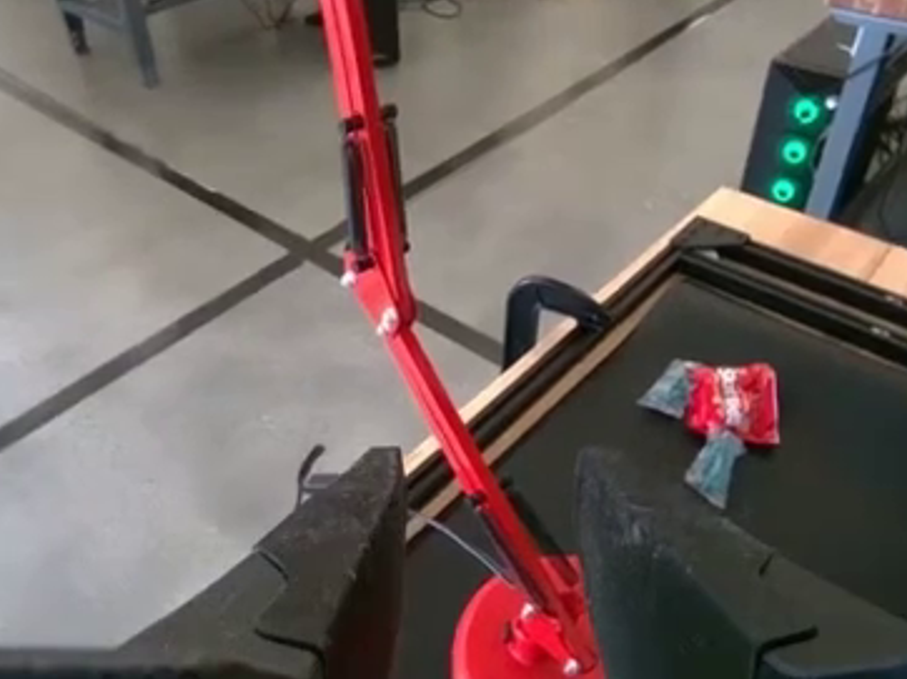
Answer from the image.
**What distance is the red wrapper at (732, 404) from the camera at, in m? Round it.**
0.66 m.

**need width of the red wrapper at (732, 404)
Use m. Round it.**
0.07 m.

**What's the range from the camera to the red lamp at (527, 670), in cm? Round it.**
49 cm.

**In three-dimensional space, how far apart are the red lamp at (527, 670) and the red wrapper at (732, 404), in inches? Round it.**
12 in.

